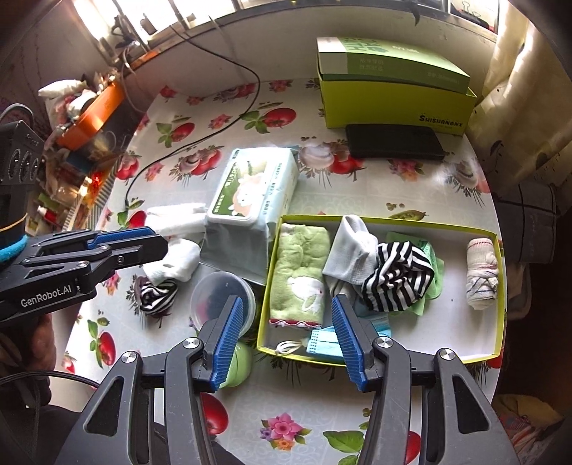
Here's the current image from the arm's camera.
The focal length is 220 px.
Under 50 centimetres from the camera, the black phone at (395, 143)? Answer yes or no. yes
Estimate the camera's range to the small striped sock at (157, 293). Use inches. Roughly 10.2 inches from the viewpoint.
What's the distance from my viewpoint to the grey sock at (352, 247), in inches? Depth: 7.5 inches.
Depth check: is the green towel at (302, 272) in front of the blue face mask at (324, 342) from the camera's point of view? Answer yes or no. no
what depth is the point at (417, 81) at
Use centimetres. It's 21.4 centimetres away.
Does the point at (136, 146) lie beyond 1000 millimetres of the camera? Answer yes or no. no
